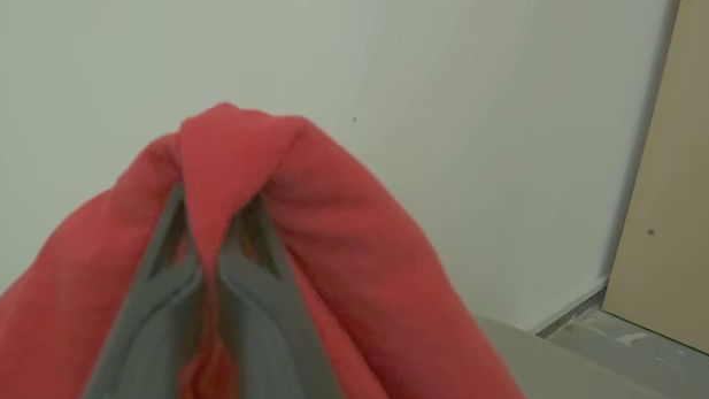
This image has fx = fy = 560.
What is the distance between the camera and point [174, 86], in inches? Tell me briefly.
Maybe 18.4 inches.
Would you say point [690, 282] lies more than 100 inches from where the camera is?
no
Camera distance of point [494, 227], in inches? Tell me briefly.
37.2 inches, roughly.
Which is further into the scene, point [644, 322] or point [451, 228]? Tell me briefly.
point [644, 322]
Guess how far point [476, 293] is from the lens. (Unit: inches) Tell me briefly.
Approximately 37.6 inches.
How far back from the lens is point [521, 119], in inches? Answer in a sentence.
I'd estimate 36.4 inches.
